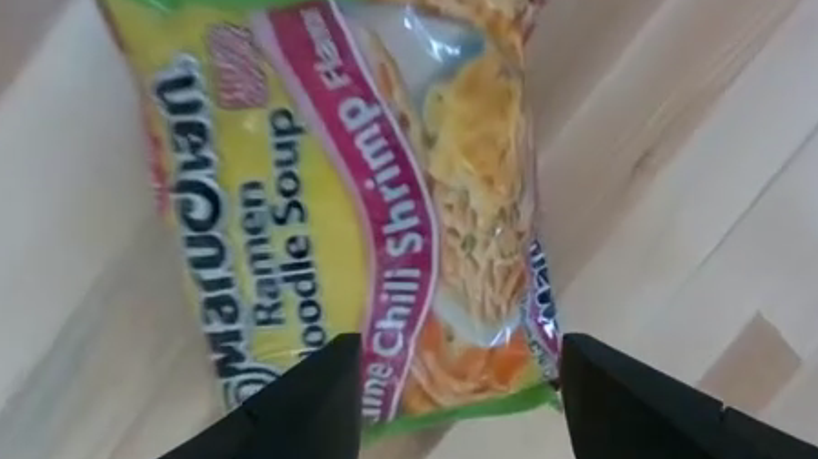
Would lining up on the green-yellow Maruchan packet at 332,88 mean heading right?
no
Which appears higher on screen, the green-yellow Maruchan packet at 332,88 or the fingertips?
the green-yellow Maruchan packet at 332,88
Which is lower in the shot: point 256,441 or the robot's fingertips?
point 256,441
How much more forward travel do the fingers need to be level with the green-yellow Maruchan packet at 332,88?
46 millimeters
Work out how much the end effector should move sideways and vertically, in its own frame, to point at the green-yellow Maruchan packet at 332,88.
28 millimeters to the left / 46 millimeters up
